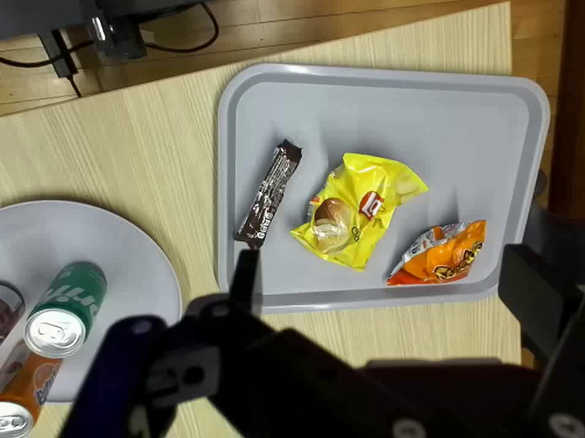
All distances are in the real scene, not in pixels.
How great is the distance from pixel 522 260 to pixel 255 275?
0.086 metres

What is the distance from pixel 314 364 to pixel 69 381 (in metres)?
0.579

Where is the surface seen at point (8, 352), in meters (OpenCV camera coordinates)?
(-0.336, 0.158, 0.533)

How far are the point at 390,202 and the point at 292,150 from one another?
0.133 metres

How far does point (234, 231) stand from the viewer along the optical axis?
1.757 ft

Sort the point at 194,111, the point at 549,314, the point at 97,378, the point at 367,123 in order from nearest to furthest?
1. the point at 97,378
2. the point at 549,314
3. the point at 194,111
4. the point at 367,123

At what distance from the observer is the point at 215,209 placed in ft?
1.736

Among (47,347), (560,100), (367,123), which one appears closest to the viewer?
(47,347)

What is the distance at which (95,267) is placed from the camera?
51.6 centimetres

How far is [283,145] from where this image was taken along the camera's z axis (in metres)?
0.485

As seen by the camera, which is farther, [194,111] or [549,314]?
[194,111]

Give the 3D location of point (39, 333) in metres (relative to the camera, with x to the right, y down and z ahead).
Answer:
(-0.239, 0.108, 0.425)

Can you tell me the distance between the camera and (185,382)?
10.3 centimetres

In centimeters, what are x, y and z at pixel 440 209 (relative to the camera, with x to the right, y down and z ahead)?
(19.5, -1.3, 58.6)

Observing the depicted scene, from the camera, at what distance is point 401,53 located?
510mm

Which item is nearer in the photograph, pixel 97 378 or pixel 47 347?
pixel 97 378

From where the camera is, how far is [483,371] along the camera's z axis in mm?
90

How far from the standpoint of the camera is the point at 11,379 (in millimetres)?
467

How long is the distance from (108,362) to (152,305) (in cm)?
48.1

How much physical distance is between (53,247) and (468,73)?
0.518 meters

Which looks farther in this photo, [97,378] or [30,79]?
[30,79]

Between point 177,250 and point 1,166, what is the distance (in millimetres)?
202

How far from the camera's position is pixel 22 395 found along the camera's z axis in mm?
455
